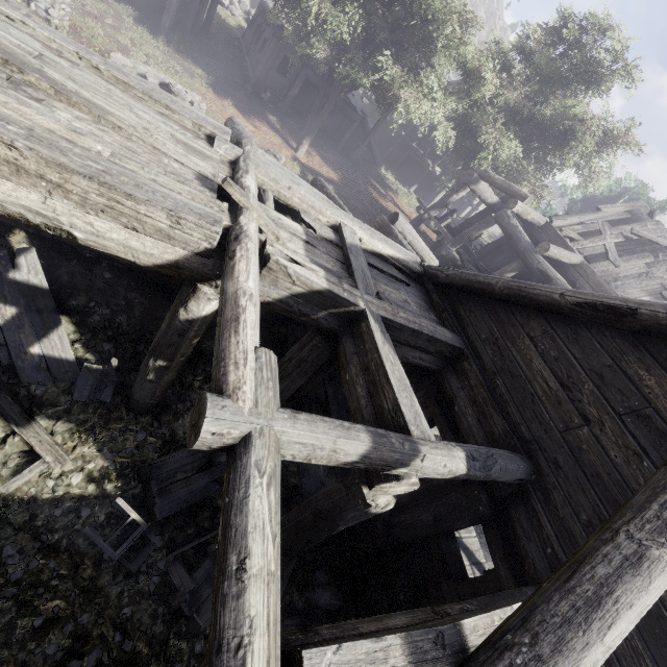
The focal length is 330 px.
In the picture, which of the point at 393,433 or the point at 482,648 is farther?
the point at 393,433

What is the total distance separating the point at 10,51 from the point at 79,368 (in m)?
4.50

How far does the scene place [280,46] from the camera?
18.8 meters

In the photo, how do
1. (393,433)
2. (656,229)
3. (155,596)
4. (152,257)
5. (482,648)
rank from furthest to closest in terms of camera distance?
(656,229) → (155,596) → (152,257) → (393,433) → (482,648)

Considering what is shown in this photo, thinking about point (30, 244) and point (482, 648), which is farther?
point (30, 244)

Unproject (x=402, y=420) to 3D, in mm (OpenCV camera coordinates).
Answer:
(765, 961, 3684)

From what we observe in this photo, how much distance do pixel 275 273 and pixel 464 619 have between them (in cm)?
381

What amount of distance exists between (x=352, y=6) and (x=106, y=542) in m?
17.6

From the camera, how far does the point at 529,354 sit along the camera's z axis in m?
5.38

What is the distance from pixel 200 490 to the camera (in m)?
5.96

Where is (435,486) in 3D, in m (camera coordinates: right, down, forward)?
(1.86, 2.79, 6.09)

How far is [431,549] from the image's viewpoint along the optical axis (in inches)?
235

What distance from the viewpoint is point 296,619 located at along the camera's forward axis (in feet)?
20.0

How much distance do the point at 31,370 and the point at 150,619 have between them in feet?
14.3

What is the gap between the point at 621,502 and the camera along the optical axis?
13.1 feet

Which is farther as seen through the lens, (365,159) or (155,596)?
(365,159)

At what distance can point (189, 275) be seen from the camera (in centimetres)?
399

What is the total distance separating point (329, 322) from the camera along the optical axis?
16.2 ft

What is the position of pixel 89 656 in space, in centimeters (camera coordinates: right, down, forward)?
(-335, 442, 457)

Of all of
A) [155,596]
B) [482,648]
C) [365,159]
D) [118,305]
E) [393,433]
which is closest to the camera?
[482,648]

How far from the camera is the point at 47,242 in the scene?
629 centimetres

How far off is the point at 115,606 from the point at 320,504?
3.59 m

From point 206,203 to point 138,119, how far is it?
1.49 metres
